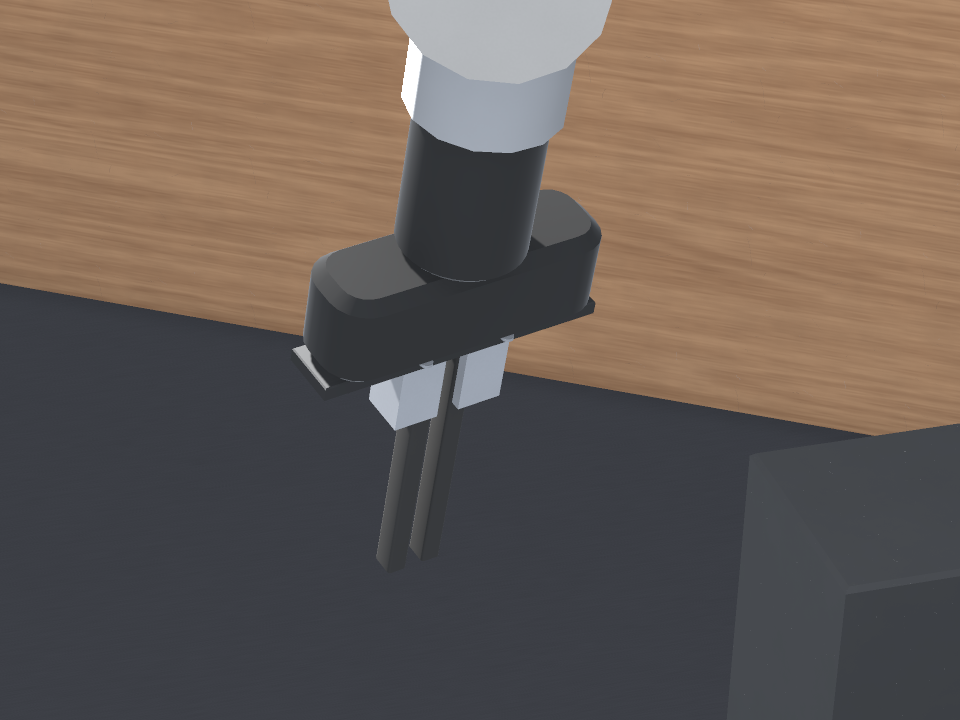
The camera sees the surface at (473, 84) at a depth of 103.5 cm.
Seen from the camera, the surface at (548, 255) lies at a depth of 111.9 cm.
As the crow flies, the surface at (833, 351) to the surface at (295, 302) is 65.9 cm.
